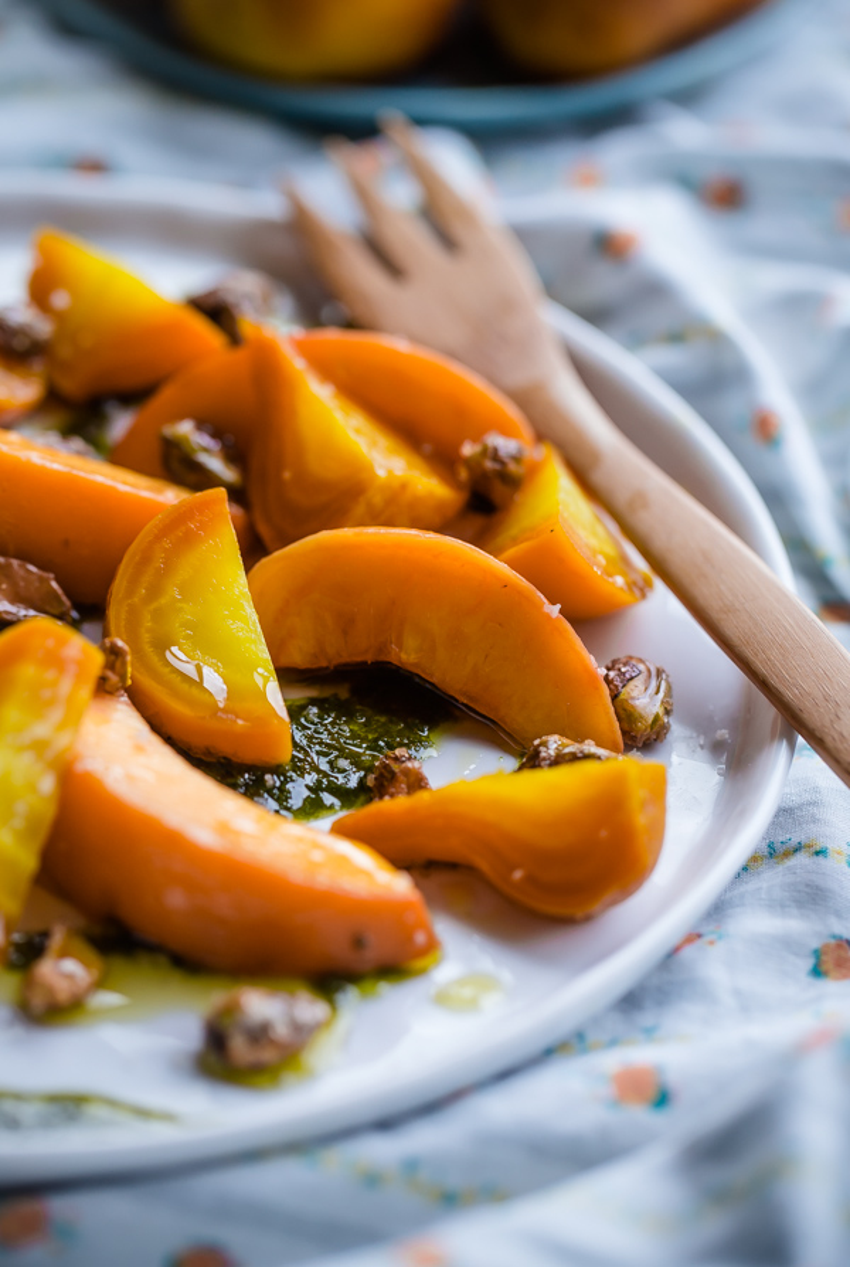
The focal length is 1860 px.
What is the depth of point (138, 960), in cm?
26.4
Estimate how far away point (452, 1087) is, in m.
0.256
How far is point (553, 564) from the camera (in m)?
0.315
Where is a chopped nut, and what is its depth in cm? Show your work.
Position in the image: (262, 1026)
Edge pixels: (204, 1042), (330, 1008)
Size in the image = √((330 - 204)² + (1042 - 1008)²) = 131 px
Physical size ≈ 1.8 cm
Depth = focal length · physical size / size in the image = 1860 · 1.8 / 131 = 25.6 cm
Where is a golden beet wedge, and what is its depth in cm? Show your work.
Position in the image: (220, 866)
Edge pixels: (64, 792), (418, 957)
Size in the image = √((418 - 64)² + (957 - 792)²) = 391 px
Physical size ≈ 5.5 cm
Depth = focal length · physical size / size in the image = 1860 · 5.5 / 391 = 26.2 cm
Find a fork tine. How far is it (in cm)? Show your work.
Position in the image: (343, 262)
Edge pixels: (286, 187), (378, 322)
Size in the image = √((378 - 286)² + (322 - 187)²) = 163 px
Physical size ≈ 3.5 cm
Depth = focal length · physical size / size in the image = 1860 · 3.5 / 163 = 39.9 cm
